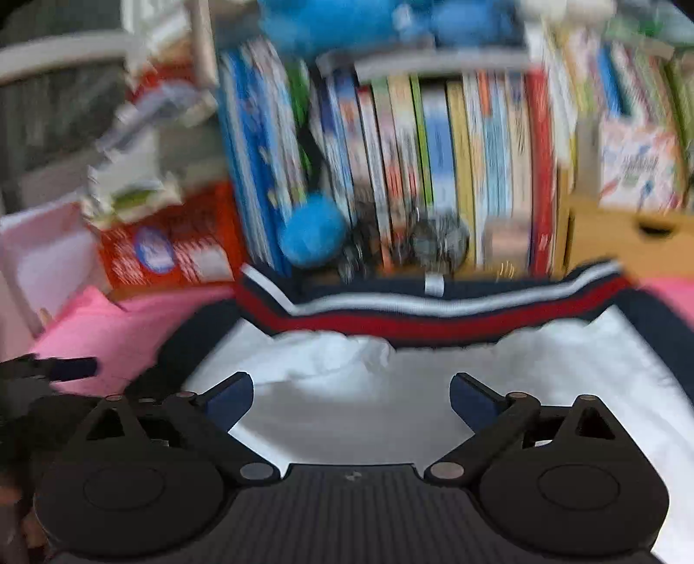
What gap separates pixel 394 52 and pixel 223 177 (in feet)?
0.77

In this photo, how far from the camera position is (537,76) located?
215 millimetres

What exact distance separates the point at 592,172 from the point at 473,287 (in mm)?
191

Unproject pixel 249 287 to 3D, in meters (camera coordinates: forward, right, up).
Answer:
(0.254, -0.084, 0.011)

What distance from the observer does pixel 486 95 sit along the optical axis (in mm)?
266

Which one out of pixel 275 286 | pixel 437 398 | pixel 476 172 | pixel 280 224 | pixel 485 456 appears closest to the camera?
pixel 485 456

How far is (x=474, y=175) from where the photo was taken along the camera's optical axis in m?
0.32

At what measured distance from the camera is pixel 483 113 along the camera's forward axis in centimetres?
27.8

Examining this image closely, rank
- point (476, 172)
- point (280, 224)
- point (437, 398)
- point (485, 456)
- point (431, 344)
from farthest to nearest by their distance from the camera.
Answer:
point (280, 224) → point (476, 172) → point (431, 344) → point (437, 398) → point (485, 456)

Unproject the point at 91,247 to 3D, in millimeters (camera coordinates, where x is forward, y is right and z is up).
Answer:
(463, -492, 102)

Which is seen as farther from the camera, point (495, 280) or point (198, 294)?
point (198, 294)

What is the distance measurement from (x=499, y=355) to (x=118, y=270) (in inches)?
23.41

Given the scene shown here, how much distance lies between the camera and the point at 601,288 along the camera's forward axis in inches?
6.94

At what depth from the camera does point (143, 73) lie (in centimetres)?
32.6

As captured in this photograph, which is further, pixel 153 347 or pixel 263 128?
pixel 263 128

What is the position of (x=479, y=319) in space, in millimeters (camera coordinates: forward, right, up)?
(202, 82, -11)

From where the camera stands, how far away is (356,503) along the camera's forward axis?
4.8 cm

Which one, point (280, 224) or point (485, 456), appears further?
point (280, 224)

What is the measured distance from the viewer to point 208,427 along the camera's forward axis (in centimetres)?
7.1

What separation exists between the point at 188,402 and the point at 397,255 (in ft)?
0.99

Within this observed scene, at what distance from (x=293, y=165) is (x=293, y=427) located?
276 millimetres

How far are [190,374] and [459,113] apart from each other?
353 mm

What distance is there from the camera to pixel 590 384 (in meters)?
0.14
